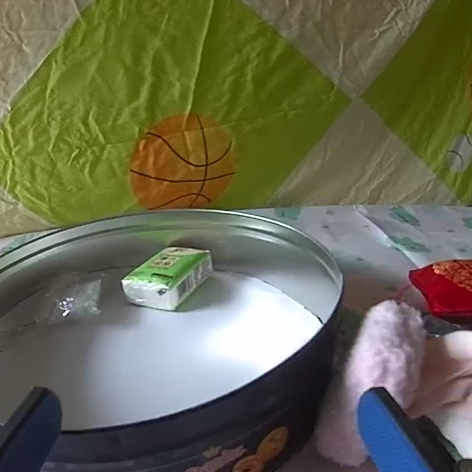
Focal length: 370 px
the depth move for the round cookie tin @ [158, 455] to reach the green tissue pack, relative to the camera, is farther
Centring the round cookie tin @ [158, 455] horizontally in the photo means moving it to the right.
